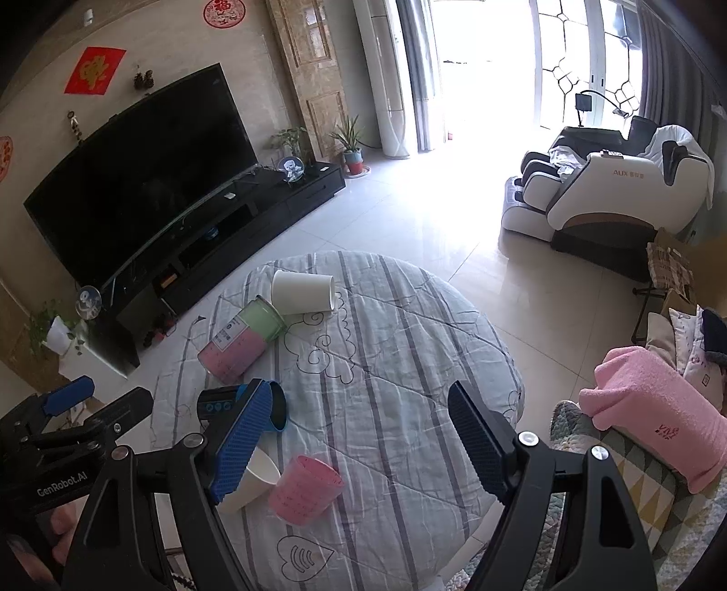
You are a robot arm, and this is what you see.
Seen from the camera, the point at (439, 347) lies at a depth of thirty-six centimetres.
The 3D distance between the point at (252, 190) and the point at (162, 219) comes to sixty-two centimetres.
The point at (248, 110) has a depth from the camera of one hundred fifty centimetres.
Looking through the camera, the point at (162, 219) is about one hundred thirty-seven centimetres away.
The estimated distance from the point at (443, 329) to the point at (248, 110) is two hundred four centimetres.
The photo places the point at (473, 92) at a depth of two hundred fifteen centimetres.
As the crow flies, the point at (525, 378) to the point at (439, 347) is eighty-seven centimetres.
